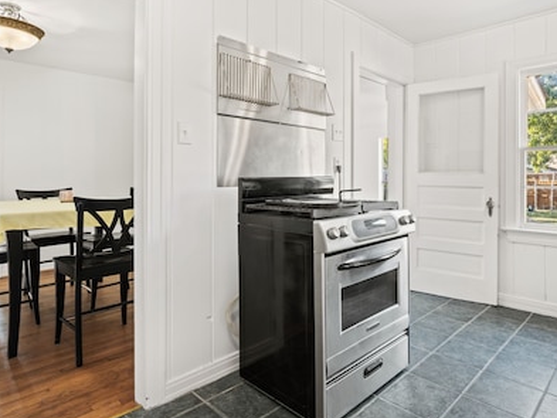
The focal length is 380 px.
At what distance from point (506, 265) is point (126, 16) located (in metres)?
4.09

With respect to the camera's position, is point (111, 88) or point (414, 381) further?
point (111, 88)

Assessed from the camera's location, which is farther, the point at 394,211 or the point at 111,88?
the point at 111,88

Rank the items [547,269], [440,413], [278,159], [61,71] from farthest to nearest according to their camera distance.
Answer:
[61,71] → [547,269] → [278,159] → [440,413]

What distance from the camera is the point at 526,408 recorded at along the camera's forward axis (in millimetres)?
1927

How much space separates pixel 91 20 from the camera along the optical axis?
3.49m

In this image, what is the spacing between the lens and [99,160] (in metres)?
5.54

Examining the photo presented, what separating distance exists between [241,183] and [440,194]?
7.23 ft

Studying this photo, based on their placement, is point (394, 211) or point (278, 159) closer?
point (394, 211)

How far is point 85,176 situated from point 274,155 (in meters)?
3.82

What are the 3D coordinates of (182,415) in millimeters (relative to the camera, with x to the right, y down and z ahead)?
(-459, 1005, 2040)

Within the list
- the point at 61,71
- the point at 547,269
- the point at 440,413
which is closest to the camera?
the point at 440,413

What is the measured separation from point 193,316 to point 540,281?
2865 millimetres

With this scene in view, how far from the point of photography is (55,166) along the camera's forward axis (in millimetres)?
5160

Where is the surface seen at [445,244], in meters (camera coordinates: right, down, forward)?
(1.63, 0.33, 3.58)

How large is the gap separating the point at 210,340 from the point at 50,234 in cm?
222

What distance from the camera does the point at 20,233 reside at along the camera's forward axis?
2805 mm

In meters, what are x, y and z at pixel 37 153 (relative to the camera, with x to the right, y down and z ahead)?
(-2.97, -0.72, 5.00)

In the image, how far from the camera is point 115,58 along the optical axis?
4593 mm

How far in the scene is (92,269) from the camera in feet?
8.81

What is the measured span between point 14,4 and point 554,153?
4.73 metres

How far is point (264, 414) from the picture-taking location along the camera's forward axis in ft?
6.62

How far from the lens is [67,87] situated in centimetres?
514
